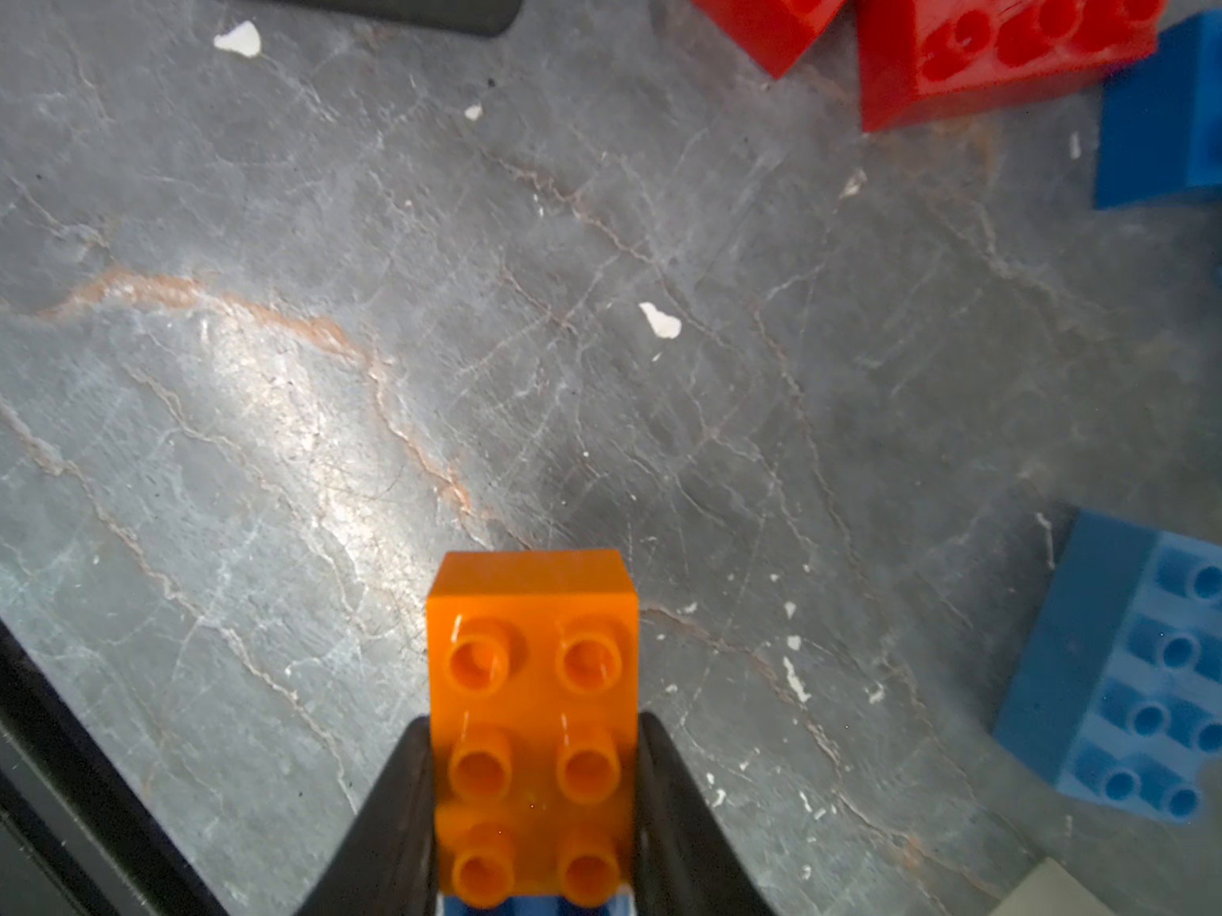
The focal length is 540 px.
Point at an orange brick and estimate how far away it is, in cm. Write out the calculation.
Location: (527, 616)
Opposite edges: (432, 731), (636, 727)
Span in the image = sqrt((636 - 432)^2 + (731 - 727)^2) = 204 px
Actual span ≈ 3.1 cm
Depth = focal length * actual span / span in the image = 540 * 3.1 / 204 = 8.2 cm
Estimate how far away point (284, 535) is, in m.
0.140
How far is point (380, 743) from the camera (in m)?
0.149
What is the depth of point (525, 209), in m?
0.129
